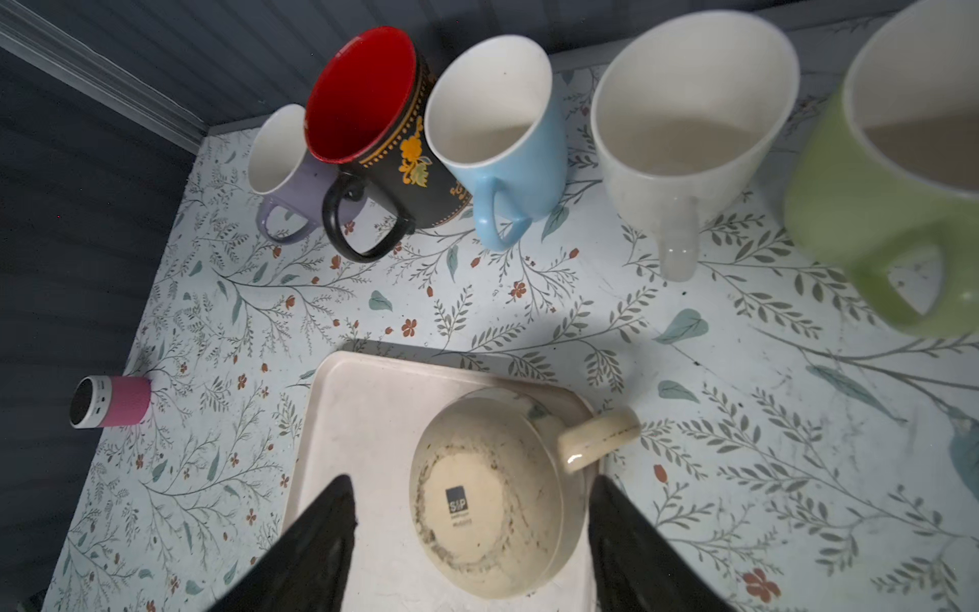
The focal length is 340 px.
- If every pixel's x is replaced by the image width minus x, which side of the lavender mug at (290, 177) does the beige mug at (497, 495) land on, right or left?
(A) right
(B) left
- (B)
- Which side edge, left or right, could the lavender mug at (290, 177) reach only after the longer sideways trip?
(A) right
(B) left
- (A)
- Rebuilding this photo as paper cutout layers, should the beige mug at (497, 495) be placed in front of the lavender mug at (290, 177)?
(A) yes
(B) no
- (A)
